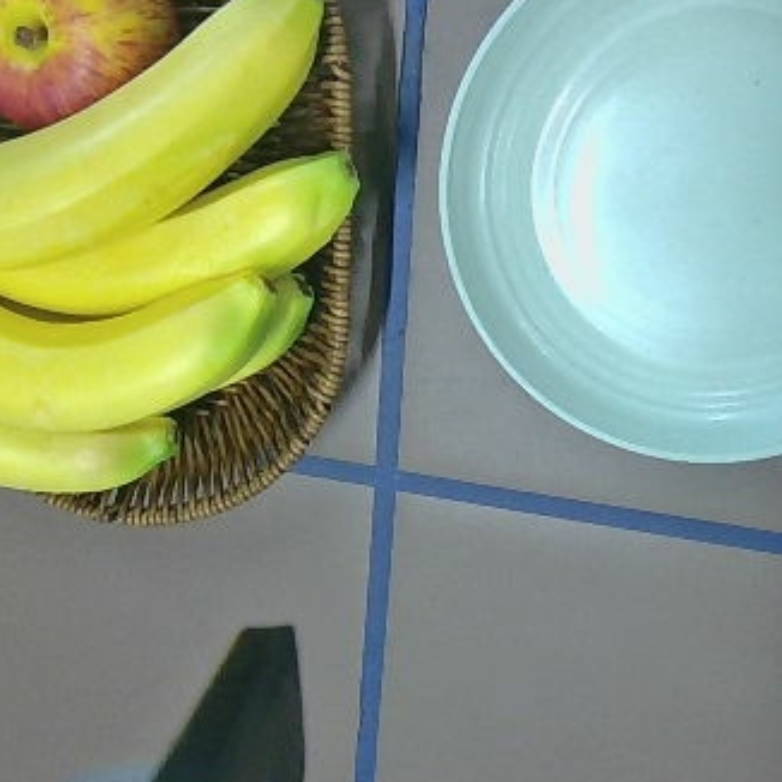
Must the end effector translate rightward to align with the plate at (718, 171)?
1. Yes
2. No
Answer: 1. Yes
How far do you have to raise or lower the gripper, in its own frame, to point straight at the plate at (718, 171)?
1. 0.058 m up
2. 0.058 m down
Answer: 1. 0.058 m up
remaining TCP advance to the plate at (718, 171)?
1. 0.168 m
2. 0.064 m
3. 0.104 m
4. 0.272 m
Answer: 4. 0.272 m
